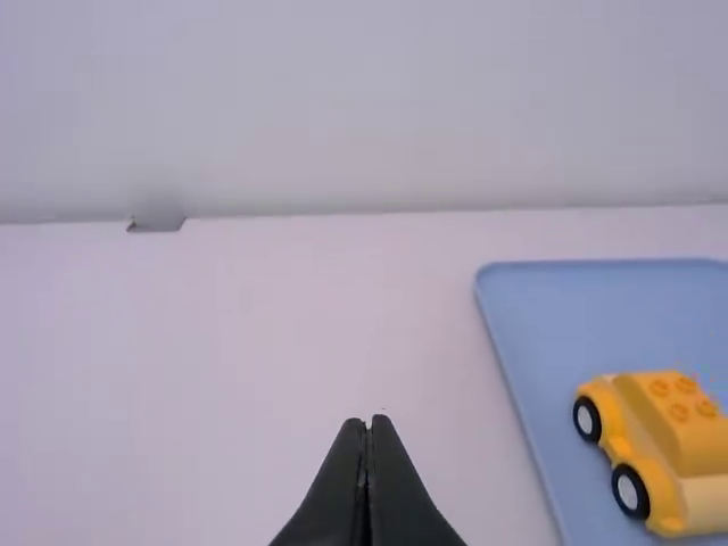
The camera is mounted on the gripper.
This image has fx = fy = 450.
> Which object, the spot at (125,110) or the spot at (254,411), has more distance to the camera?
the spot at (125,110)
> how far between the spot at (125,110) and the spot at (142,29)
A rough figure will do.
9cm
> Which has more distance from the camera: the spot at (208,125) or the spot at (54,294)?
the spot at (208,125)
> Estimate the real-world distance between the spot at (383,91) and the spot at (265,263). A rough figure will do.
24cm
